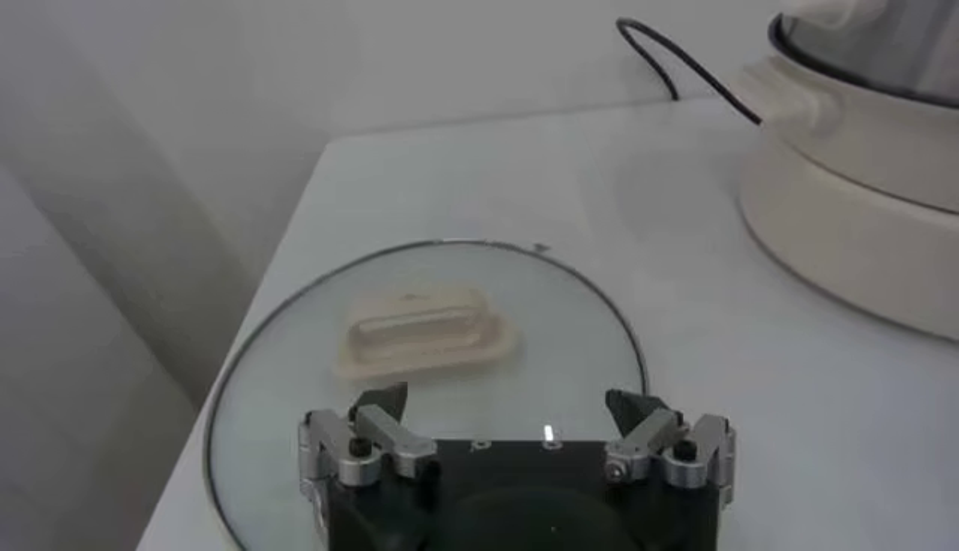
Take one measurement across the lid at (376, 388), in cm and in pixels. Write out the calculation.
Physical size ≈ 28.1 cm
Endpoints: (205, 452), (610, 302)
Size in pixels = √((610 - 205)² + (452 - 302)²) = 432 px
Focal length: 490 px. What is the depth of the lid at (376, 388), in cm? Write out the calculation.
Distance from the camera = focal length · physical size / size in pixels = 490 · 28.1 / 432 = 31.9 cm
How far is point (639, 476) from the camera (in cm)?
15.0
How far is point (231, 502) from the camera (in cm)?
27.0
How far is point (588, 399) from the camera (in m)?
0.301
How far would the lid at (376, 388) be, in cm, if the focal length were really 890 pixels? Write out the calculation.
Distance from the camera = focal length · physical size / size in pixels = 890 · 28.1 / 432 = 57.9 cm
